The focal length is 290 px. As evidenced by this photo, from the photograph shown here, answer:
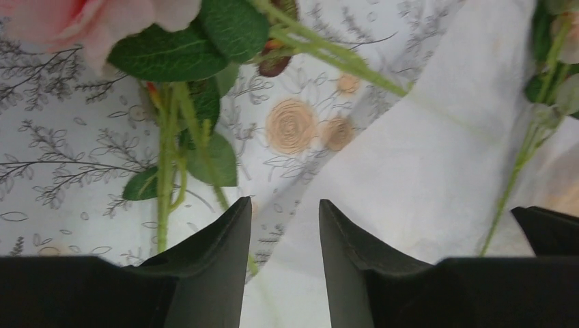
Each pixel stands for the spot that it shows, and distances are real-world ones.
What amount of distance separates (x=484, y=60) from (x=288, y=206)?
23.0 centimetres

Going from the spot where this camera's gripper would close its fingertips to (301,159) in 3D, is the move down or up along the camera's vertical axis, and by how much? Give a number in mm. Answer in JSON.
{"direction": "up", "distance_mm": 24}

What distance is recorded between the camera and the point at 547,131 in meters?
0.312

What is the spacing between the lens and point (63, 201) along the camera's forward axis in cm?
15.9

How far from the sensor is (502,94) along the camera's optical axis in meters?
0.299

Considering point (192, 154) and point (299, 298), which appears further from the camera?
point (299, 298)

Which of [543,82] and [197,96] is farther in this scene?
[543,82]

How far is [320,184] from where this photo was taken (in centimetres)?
23.2

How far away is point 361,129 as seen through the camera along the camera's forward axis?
23.4 cm

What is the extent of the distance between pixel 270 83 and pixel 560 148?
421 millimetres

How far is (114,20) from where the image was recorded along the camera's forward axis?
0.357 ft

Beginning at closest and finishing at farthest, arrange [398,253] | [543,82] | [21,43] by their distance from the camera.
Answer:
[398,253] < [21,43] < [543,82]

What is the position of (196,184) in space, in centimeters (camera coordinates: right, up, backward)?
(-6.1, -1.1, -18.9)

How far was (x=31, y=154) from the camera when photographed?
14.7cm

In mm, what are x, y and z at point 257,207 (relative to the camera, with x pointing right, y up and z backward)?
(-25, -29, -212)

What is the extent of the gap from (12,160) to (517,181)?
0.476 meters

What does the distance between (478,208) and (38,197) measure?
0.402 meters

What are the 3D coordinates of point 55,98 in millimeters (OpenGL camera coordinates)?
(-117, 34, -145)

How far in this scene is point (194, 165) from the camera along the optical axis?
0.182 m

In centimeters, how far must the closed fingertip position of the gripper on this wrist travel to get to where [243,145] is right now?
6.4

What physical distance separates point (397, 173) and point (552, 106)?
188 millimetres

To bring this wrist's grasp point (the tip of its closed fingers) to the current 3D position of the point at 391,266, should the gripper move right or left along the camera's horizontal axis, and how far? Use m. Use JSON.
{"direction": "right", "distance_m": 0.026}

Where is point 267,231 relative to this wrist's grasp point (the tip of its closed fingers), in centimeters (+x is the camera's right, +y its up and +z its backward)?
(-1.5, -3.1, -7.4)

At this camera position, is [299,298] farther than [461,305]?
Yes

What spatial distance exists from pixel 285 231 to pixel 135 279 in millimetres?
192

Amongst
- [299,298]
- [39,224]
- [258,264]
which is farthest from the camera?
[299,298]

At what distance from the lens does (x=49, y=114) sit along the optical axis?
0.477 feet
